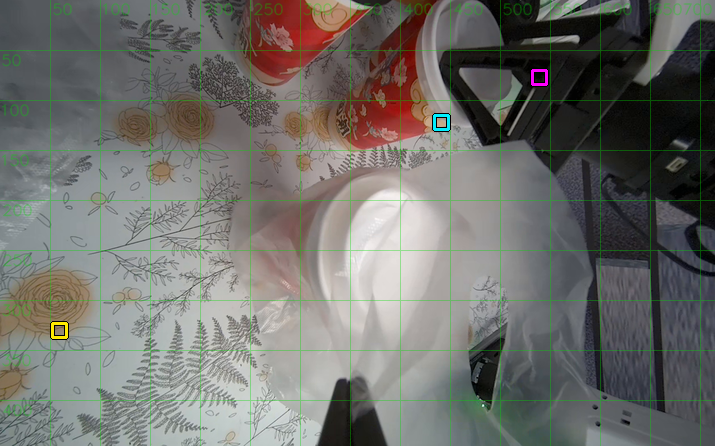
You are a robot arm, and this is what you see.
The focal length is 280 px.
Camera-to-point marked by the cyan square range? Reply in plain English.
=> Approximately 22.7 centimetres.
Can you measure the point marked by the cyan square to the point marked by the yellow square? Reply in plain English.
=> Around 32.9 centimetres, point to point.
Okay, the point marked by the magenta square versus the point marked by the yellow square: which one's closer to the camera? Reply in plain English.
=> That would be the point marked by the magenta square.
